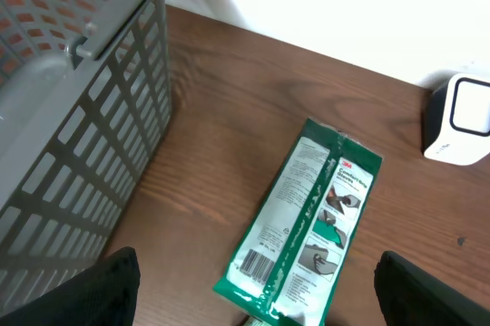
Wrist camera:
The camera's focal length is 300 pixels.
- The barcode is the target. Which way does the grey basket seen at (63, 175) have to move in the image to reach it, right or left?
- Right
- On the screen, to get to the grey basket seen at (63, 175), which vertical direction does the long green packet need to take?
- Up
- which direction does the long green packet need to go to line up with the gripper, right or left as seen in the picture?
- Left
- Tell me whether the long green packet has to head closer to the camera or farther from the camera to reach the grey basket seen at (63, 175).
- Closer
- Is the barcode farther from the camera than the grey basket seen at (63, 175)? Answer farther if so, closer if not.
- Farther
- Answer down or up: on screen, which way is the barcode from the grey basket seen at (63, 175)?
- Down
